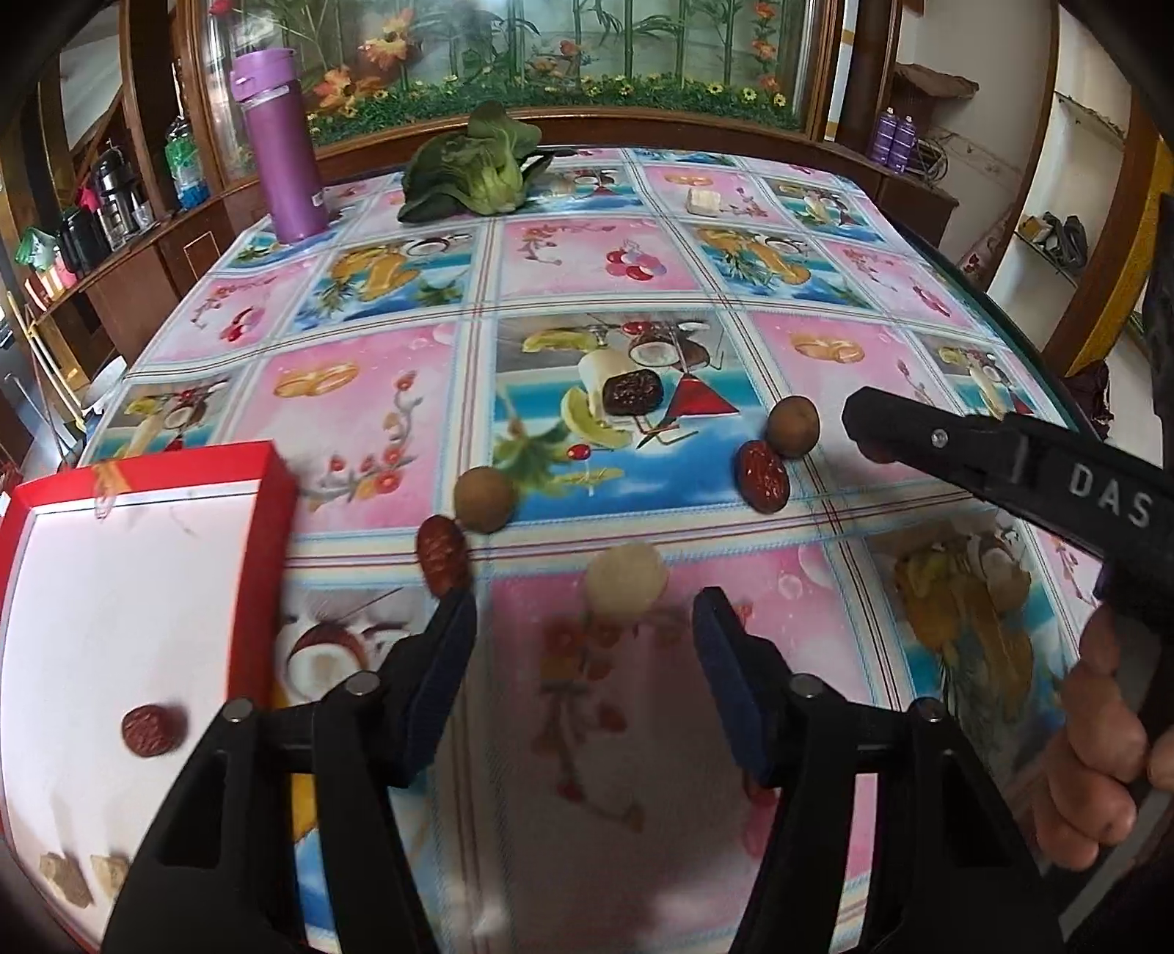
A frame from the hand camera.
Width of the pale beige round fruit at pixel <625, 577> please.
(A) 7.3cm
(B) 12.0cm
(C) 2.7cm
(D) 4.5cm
(C) 2.7cm
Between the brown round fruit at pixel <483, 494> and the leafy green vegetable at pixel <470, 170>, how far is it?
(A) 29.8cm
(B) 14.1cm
(A) 29.8cm
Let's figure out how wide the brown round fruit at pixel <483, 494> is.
2.1cm
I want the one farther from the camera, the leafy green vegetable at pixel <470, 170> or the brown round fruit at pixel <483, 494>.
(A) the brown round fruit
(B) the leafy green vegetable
(B) the leafy green vegetable
